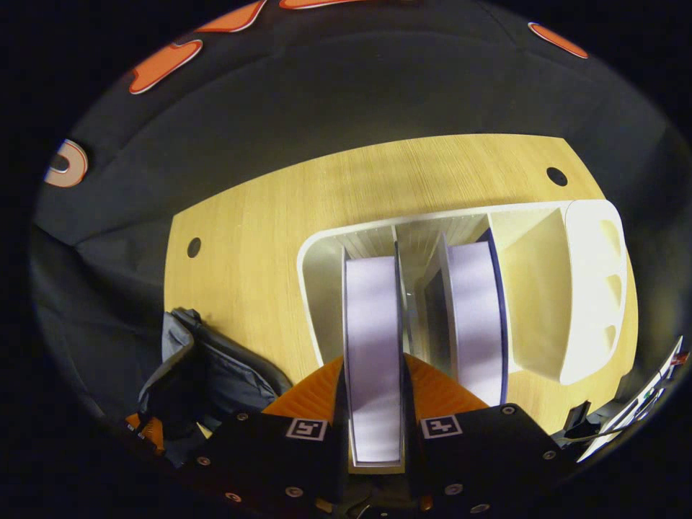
- Between the book located at (374, 346) and the spot at (213, 117), what's the distance, in cm?
- 41.9 cm
- If I'm looking through this camera, how far away is the spot at (323, 135), in cm?
- 38.4 cm
- I want to know how far the spot at (226, 258) is from the camera. I need it in cm.
- 46.2 cm
